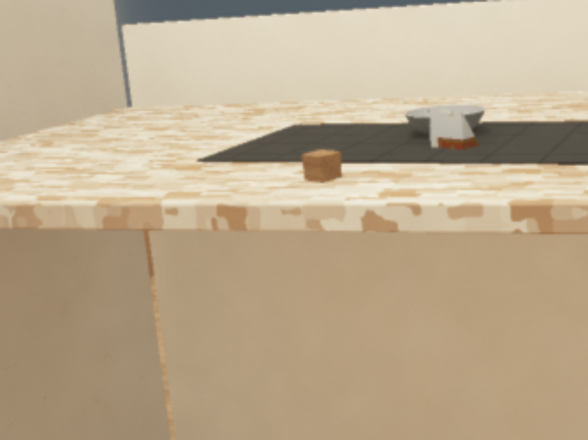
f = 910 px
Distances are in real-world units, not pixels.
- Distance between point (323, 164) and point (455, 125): 178mm
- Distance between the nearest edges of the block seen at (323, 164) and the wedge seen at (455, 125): 153mm
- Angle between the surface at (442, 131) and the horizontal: 90 deg
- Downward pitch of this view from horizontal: 14 deg
